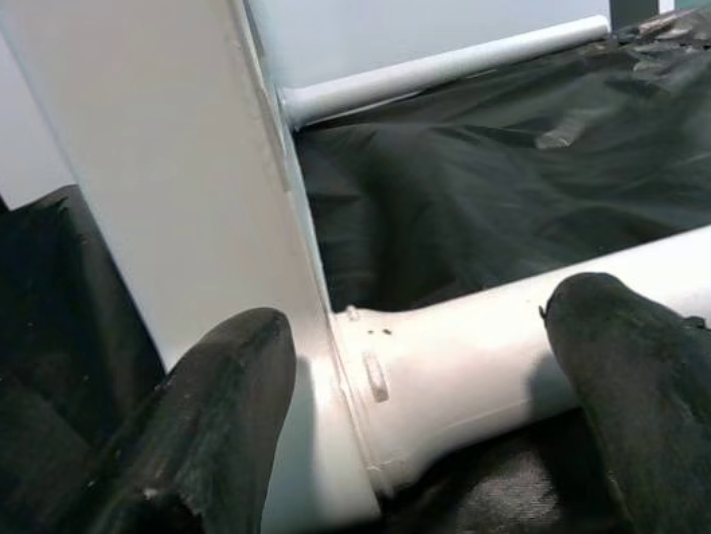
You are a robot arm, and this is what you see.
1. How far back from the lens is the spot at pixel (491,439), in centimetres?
14.8 cm.
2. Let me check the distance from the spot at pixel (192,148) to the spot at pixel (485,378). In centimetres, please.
8.4 cm.
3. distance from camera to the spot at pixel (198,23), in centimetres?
10.3 cm.
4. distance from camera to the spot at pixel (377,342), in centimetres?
13.1 cm.
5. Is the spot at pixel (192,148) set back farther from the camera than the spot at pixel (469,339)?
No.
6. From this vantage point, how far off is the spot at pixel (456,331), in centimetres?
13.5 cm.
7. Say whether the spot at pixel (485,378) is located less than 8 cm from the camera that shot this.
No.
